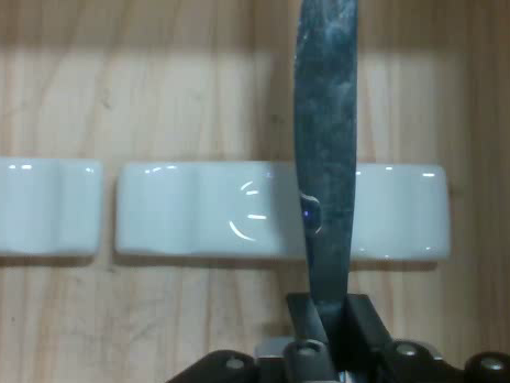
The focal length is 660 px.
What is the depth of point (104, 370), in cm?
22.7
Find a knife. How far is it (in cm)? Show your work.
Location: (325, 41)
Endpoints: (295, 146), (355, 146)
Size in pixels = 355 - 295 = 60 px
Real size ≈ 1.6 cm
Distance = focal length · real size / size in pixels = 660 · 1.6 / 60 = 17.6 cm
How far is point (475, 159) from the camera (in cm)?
23.8
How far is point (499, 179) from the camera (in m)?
0.234
